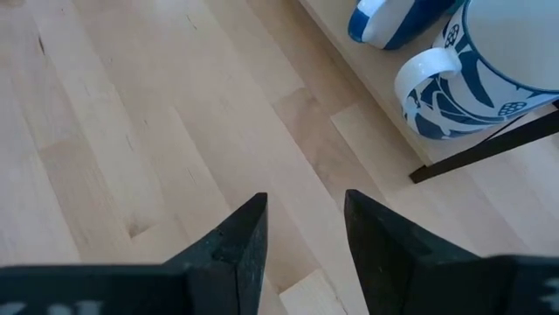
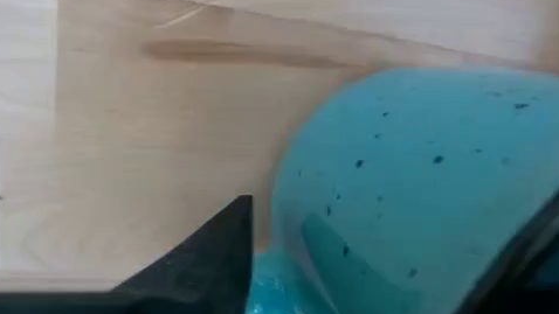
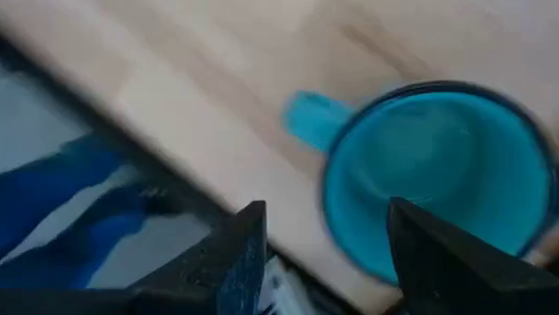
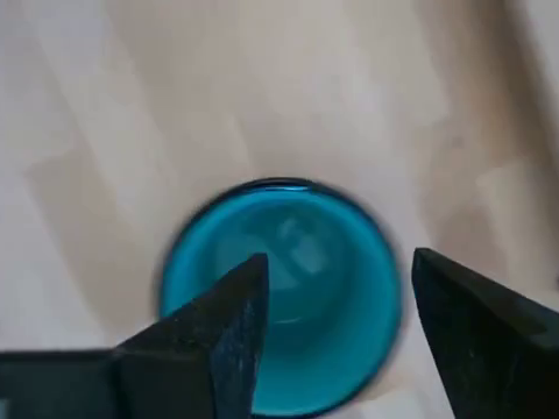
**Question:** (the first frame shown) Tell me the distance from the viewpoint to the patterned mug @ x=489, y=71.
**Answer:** Depth: 6.4 inches.

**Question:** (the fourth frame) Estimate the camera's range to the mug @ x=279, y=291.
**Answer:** 9.5 inches or so.

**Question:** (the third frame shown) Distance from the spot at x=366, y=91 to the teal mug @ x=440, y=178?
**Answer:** Estimated: 3.3 inches.

